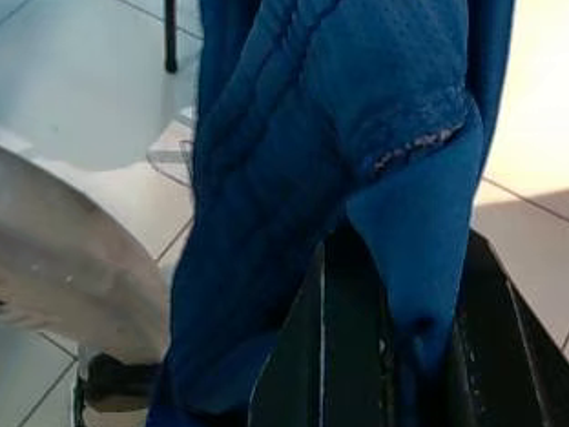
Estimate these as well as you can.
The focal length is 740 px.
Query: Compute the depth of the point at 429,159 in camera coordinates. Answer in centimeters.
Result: 7.2 cm
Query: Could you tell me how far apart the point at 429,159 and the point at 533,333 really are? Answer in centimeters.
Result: 2.1 cm
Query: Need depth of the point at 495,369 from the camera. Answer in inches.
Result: 2.8 in
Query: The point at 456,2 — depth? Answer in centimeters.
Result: 7.3 cm
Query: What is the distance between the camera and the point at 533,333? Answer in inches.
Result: 3.0 in
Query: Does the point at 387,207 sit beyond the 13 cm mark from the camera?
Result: no
